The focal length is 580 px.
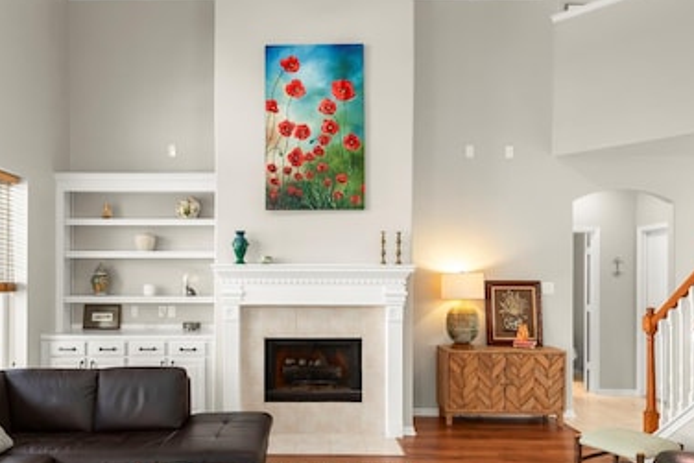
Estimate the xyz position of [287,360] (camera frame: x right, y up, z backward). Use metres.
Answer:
(-0.55, -1.17, -5.10)

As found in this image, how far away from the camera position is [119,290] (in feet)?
17.9

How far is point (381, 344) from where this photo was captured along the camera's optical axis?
16.7 feet

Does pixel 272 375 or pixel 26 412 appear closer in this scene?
pixel 26 412

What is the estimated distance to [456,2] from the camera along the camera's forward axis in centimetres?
588

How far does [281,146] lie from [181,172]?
1163 millimetres

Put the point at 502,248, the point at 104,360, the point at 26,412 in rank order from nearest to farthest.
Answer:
the point at 26,412, the point at 104,360, the point at 502,248

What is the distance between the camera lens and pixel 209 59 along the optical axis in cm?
573

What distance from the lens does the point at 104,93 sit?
562 centimetres

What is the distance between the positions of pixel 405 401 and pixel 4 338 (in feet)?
11.5

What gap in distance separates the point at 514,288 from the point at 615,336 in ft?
6.67

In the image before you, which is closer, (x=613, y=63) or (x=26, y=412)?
(x=26, y=412)

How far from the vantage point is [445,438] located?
4907 mm

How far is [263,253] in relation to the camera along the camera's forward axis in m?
5.03

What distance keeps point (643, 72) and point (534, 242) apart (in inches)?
69.7

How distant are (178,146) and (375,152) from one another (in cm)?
199

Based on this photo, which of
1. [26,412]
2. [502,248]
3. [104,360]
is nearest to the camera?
[26,412]

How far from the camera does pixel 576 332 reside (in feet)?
25.6

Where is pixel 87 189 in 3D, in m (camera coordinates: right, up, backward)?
(-2.45, 0.40, -5.30)

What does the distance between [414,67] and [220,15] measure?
192cm

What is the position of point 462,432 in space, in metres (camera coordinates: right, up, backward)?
(1.01, -1.78, -5.08)

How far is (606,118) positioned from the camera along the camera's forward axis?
561cm

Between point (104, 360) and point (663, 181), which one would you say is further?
point (663, 181)
